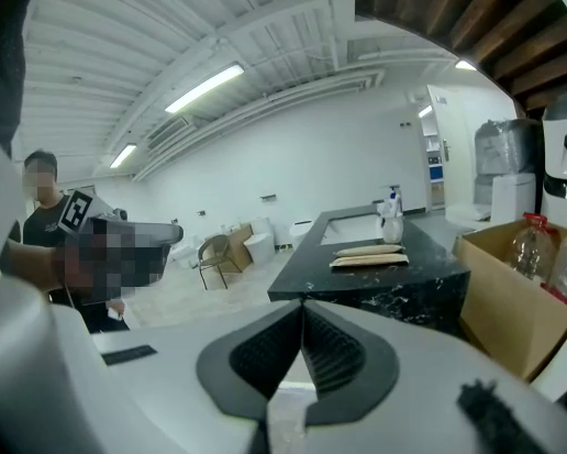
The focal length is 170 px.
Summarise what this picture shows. A wide-angle view from above a gripper shows a white-walled room with a dark counter and sink, a chair, a cardboard box holding plastic bottles, and a person standing at the left.
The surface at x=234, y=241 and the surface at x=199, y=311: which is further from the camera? the surface at x=234, y=241
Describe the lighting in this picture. Bright overhead strip lights
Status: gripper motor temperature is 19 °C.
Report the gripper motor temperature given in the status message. The gripper motor temperature is 19 °C.
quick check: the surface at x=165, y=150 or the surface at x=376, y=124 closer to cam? the surface at x=376, y=124
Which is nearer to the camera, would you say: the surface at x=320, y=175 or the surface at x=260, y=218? the surface at x=320, y=175
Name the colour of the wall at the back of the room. White
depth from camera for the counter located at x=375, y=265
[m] approximately 0.40 m
